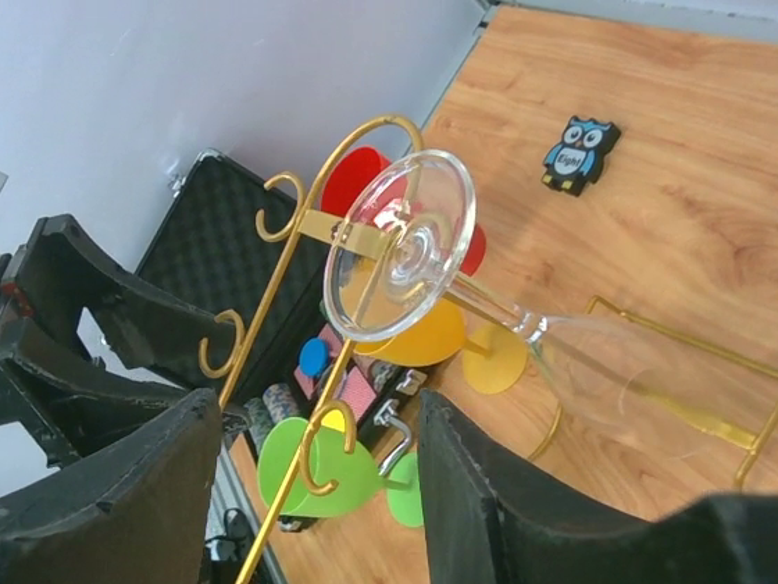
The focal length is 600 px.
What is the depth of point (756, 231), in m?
0.44
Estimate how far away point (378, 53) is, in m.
0.77
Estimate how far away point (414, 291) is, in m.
0.19
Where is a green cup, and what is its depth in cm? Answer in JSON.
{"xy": [352, 469], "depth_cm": 50.6}
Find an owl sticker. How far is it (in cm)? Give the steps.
Location: (573, 163)
Endpoints: (560, 191), (595, 120)
Size in pixels = √((595 − 560)² + (191 − 120)²) = 79 px
Real size ≈ 7.2 cm
Distance = focal length × real size / size in pixels = 600 × 7.2 / 79 = 54.7 cm
